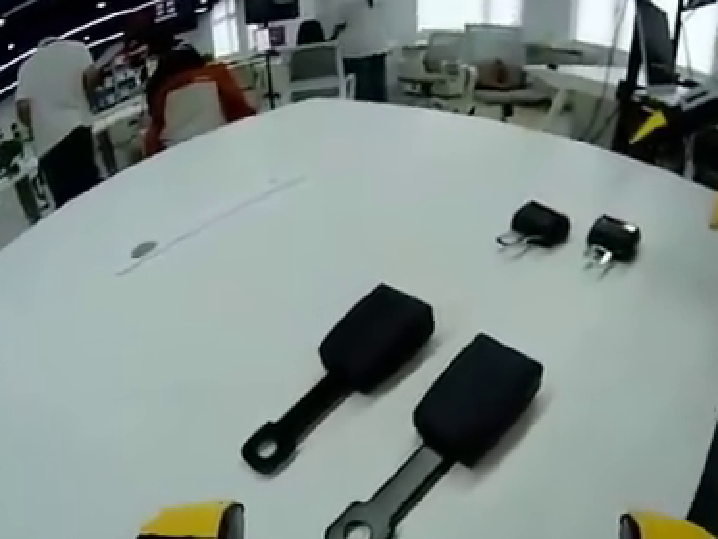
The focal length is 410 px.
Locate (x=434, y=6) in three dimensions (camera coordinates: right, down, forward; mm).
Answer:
(761, -3254, 4192)

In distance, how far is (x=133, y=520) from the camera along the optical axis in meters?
0.19

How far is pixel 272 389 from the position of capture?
264mm

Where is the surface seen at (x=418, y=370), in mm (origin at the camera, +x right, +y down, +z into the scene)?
(39, 67, 264)

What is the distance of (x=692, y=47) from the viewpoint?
2.38 meters

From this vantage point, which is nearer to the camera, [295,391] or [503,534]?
[503,534]

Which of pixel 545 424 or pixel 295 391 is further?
pixel 295 391

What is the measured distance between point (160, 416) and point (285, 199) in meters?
0.33

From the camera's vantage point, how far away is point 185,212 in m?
0.53

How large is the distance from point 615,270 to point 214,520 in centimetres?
37.7

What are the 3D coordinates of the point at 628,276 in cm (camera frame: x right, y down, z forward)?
(25.0, 0.0, 32.2)

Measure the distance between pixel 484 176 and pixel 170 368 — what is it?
43.8 cm

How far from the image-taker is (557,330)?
10.93 inches

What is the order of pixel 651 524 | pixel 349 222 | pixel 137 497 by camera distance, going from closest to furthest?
1. pixel 651 524
2. pixel 137 497
3. pixel 349 222

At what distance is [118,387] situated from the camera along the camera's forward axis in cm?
27.9

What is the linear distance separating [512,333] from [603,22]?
4.51 meters

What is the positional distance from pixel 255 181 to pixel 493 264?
1.255 feet

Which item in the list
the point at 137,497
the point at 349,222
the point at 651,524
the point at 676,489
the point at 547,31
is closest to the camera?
the point at 651,524

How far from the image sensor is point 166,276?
40.3 cm

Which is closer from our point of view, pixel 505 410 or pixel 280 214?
pixel 505 410

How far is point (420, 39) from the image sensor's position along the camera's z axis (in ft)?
14.36

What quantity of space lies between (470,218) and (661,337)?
0.766 ft

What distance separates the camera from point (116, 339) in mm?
328
